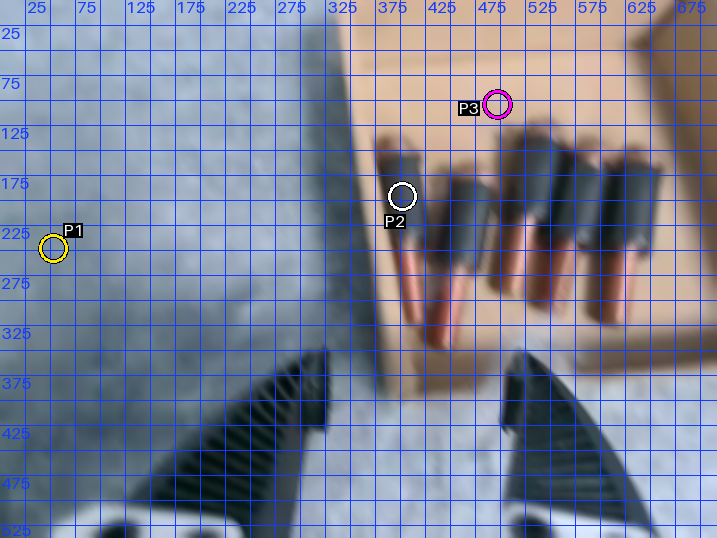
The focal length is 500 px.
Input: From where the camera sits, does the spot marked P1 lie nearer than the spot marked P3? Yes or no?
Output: Yes.
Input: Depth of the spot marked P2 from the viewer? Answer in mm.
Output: It's 186 millimeters away.
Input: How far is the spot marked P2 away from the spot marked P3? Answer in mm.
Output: My estimate is 72 millimeters.
